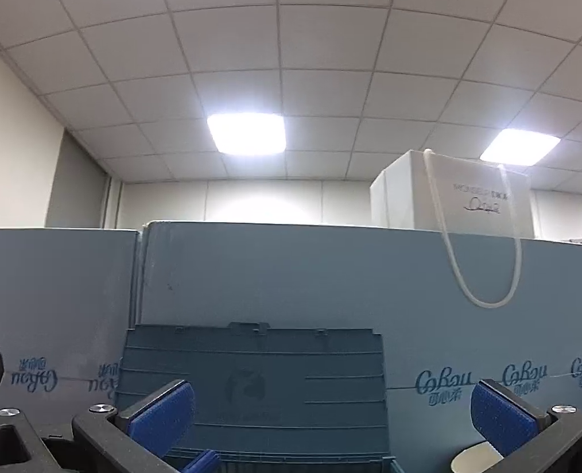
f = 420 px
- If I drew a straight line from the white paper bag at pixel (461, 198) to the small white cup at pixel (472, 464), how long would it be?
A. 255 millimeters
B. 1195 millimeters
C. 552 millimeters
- A.
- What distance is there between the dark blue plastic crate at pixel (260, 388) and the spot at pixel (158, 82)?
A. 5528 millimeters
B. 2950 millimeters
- B.
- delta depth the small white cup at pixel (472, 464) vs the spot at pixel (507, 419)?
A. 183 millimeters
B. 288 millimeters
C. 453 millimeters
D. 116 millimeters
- A.
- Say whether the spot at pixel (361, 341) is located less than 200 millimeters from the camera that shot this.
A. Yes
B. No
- B.
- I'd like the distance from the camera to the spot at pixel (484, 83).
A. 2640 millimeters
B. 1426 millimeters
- A.
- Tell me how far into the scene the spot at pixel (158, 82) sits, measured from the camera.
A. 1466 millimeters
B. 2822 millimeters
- B.
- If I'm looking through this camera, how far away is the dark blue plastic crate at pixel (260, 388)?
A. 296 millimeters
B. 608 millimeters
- A.
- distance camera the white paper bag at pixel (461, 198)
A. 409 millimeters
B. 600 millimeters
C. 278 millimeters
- A.
